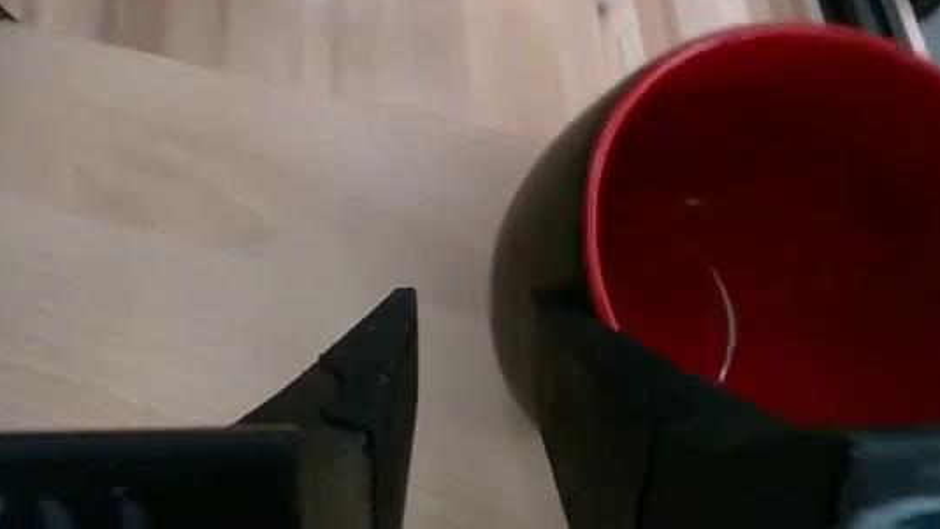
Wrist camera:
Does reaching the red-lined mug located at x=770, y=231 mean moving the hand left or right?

right

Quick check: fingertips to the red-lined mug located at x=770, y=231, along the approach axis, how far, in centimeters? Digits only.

4.1

